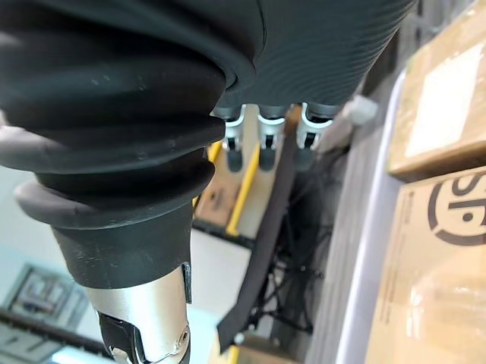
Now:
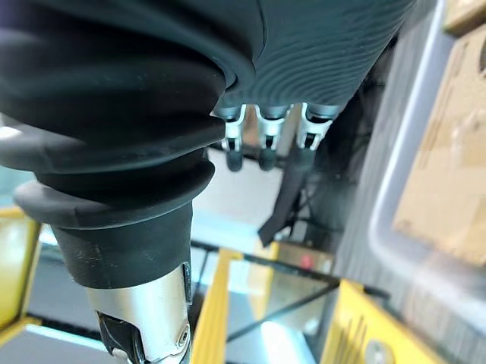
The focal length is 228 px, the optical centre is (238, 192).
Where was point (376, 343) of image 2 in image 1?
out of view
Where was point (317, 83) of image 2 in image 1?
on the gripper
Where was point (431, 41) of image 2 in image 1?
[378, 180]
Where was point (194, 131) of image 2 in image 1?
on the gripper
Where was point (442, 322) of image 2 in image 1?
out of view
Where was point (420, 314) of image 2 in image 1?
out of view
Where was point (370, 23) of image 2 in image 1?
on the gripper
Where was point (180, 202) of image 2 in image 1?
on the gripper
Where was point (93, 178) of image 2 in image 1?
on the gripper
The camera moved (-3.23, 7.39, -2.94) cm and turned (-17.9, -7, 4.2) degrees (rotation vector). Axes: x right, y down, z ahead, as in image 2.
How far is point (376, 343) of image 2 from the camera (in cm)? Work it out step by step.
Same point in image 1: out of view, so can't triangulate
Estimated depth: about 61.3 cm
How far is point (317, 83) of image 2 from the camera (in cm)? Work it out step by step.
Same point in image 1: it moves with the camera, so can't triangulate
Estimated depth: about 8.3 cm
